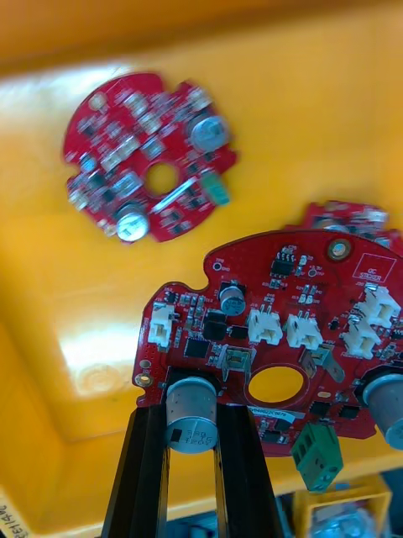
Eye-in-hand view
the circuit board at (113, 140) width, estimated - 3.3 inches
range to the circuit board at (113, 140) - 6.7 inches
